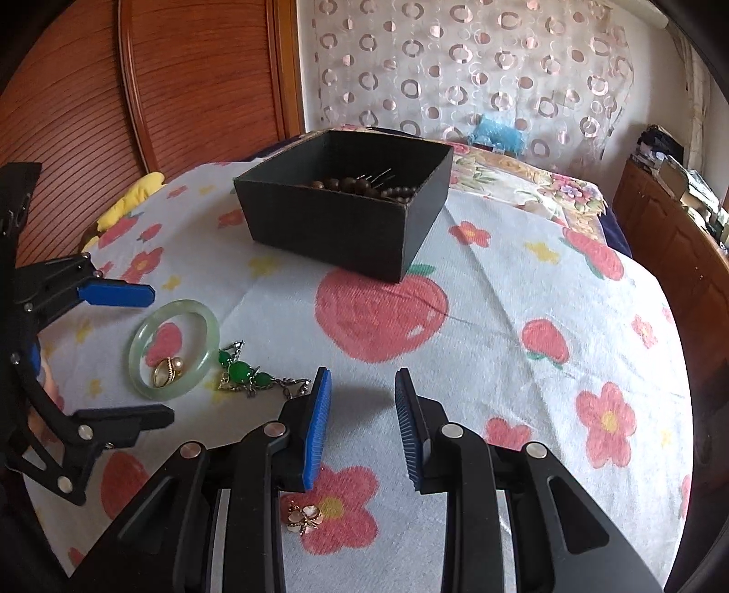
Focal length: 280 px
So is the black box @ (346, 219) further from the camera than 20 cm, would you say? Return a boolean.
False
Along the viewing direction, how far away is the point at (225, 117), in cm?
81.3 cm.
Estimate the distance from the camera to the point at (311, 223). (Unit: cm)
16.7 cm.
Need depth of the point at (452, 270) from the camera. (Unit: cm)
18.3 cm.
